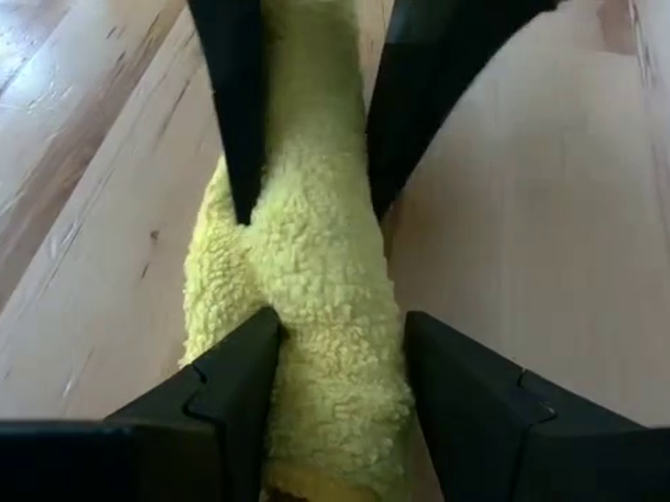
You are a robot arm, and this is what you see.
offset to the lime green towel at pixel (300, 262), gripper frame: 0.01 m left, then 0.02 m up, then 0.00 m forward
